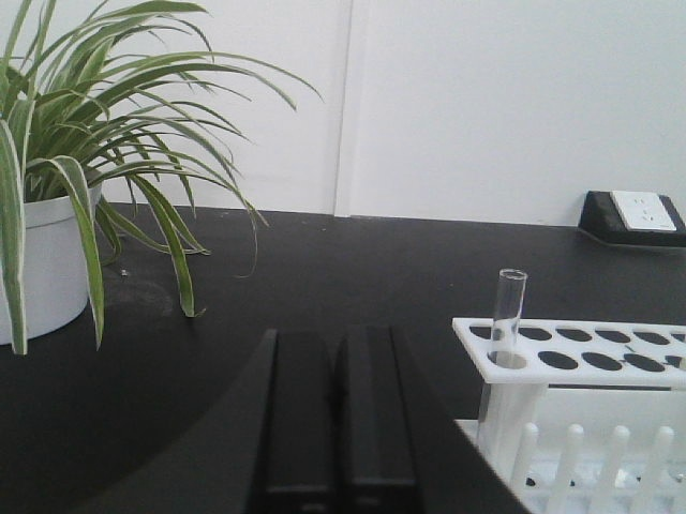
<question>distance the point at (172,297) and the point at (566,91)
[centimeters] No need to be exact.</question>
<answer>71 cm</answer>
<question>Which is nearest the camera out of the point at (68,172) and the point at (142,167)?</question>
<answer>The point at (68,172)</answer>
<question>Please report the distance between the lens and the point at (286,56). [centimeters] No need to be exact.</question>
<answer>83 cm</answer>
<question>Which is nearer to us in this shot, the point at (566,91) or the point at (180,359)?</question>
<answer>The point at (180,359)</answer>
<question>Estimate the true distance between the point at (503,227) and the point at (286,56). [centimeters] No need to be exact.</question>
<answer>47 cm</answer>
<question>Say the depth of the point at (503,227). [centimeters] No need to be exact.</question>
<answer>93 cm</answer>
